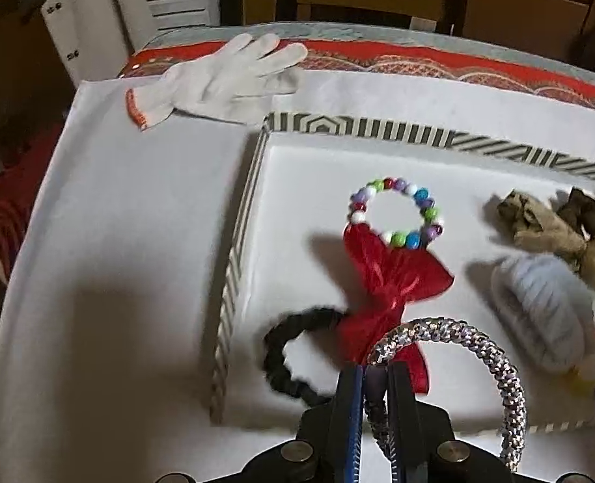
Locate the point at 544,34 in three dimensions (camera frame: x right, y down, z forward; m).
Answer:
(0.559, -0.519, 0.733)

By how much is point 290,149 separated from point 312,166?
2.6 cm

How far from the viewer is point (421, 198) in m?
0.29

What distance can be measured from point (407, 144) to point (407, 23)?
78.1 cm

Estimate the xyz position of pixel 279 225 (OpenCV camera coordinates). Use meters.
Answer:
(-0.013, -0.012, 0.284)

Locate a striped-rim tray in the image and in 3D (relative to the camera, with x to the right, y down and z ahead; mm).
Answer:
[481, 143], at (147, -83, 296)

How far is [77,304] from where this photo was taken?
0.827 ft

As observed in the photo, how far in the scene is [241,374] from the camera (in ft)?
0.73

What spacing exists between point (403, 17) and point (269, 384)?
0.97 metres

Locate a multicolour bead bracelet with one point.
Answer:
(398, 210)

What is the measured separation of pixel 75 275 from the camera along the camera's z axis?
0.870 ft

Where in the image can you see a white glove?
(227, 78)

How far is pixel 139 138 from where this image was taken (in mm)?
343

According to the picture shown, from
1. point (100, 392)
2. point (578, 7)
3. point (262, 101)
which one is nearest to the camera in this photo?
point (100, 392)

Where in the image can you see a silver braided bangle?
[481,355]

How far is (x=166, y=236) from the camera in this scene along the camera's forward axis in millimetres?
282

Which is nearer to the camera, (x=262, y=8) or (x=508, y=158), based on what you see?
(x=508, y=158)

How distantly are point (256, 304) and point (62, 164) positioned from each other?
24.9cm

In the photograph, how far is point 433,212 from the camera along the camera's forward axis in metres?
0.28

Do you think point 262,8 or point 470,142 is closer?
point 470,142

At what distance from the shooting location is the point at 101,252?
27.5 cm
